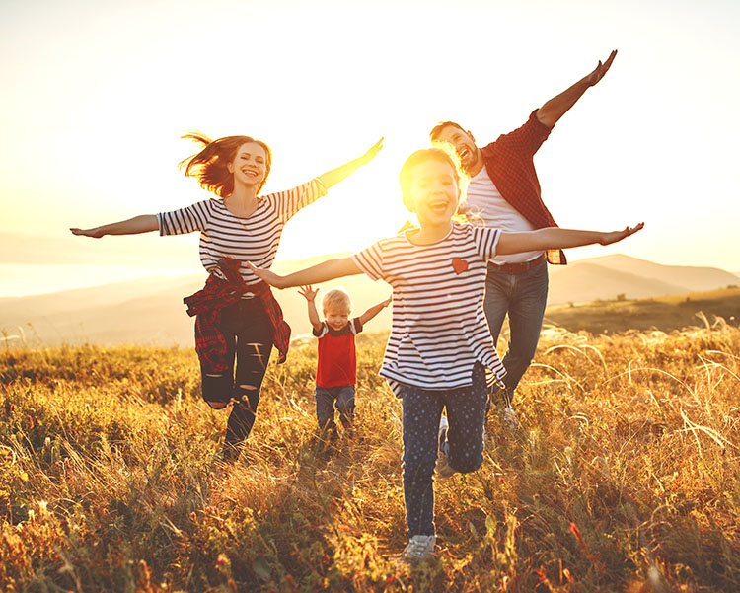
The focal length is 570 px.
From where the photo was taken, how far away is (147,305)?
76875 millimetres

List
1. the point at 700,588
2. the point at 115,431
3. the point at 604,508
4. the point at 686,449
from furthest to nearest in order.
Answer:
the point at 115,431 > the point at 686,449 > the point at 604,508 > the point at 700,588

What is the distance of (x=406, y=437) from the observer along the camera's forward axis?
9.87ft

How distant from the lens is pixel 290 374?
23.8 ft

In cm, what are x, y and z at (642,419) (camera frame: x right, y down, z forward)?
(220, 100, 457)

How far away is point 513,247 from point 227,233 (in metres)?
2.21

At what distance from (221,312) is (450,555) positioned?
2512 mm

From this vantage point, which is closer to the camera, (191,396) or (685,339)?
(191,396)

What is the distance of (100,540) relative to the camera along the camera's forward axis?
9.45 ft

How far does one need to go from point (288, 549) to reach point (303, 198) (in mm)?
2606

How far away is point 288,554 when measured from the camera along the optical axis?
2930mm

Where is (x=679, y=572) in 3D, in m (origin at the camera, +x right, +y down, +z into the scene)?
(1.39, 1.24, 2.54)

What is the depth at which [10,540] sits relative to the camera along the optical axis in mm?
2893

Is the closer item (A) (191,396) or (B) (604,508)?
(B) (604,508)

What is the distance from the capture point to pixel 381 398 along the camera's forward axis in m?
5.43

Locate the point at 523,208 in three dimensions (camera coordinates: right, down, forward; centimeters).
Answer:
(121, -69, 444)

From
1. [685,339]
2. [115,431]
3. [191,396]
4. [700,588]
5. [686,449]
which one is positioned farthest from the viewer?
[685,339]

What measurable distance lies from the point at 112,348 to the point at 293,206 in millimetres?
6997

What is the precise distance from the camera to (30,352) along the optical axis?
8.96m

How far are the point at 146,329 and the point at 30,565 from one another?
211ft

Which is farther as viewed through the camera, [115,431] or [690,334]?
[690,334]

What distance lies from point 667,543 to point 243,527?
2.13m

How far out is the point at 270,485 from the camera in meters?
3.48
